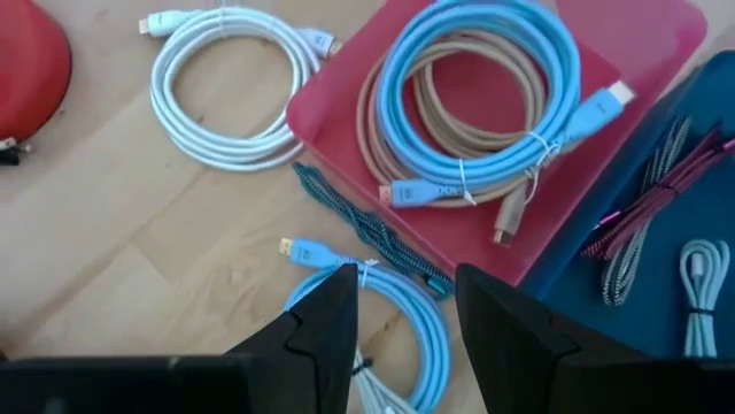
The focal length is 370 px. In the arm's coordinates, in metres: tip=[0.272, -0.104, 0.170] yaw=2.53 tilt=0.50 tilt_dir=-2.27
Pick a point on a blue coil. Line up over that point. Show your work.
Blue coil: pixel (482, 79)
Spot straight below the gripper: (375, 271)
Error right in the picture ≈ 0.094 m
Error up in the picture ≈ 0.162 m
Picture right, in the arm's axes = (cos(yaw), sin(yaw)) = (cos(2.53), sin(2.53)) = (-0.819, 0.574)
Picture up, in the arm's axes = (-sin(yaw), cos(yaw)) = (-0.574, -0.819)
Move = error right × picture right + error up × picture up = 0.094 × (-0.819, 0.574) + 0.162 × (-0.574, -0.819) = (-0.170, -0.079) m
Goal = tip + move = (0.272, -0.104) + (-0.170, -0.079) = (0.102, -0.183) m
Distance to move = √((-0.170)² + (-0.079)²) = 0.187 m
Lined up to begin with (within 0.02 m)? 0.187 ≥ 0.02, so no
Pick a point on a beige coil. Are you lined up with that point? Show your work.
Beige coil: pixel (461, 145)
Spot straight below the gripper: (375, 271)
Error right in the picture ≈ 0.069 m
Error up in the picture ≈ 0.100 m
Picture right, in the arm's axes = (cos(yaw), sin(yaw)) = (cos(2.53), sin(2.53)) = (-0.819, 0.574)
Picture up, in the arm's axes = (-sin(yaw), cos(yaw)) = (-0.574, -0.819)
Move = error right × picture right + error up × picture up = 0.069 × (-0.819, 0.574) + 0.100 × (-0.574, -0.819) = (-0.114, -0.042) m
Goal = tip + move = (0.272, -0.104) + (-0.114, -0.042) = (0.158, -0.146) m
Distance to move = √((-0.114)² + (-0.042)²) = 0.121 m
Lined up (within 0.02 m)? 0.121 ≥ 0.02, so no
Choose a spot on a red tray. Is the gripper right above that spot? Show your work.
Red tray: pixel (643, 69)
Spot straight below the gripper: (375, 271)
Error right in the picture ≈ 0.226 m
Error up in the picture ≈ 0.166 m
Picture right, in the arm's axes = (cos(yaw), sin(yaw)) = (cos(2.53), sin(2.53)) = (-0.819, 0.574)
Picture up, in the arm's axes = (-sin(yaw), cos(yaw)) = (-0.574, -0.819)
Move = error right × picture right + error up × picture up = 0.226 × (-0.819, 0.574) + 0.166 × (-0.574, -0.819) = (-0.280, -0.006) m
Goal = tip + move = (0.272, -0.104) + (-0.280, -0.006) = (-0.008, -0.110) m
Distance to move = √((-0.280)² + (-0.006)²) = 0.280 m
Lined up (within 0.02 m)? 0.280 ≥ 0.02, so no
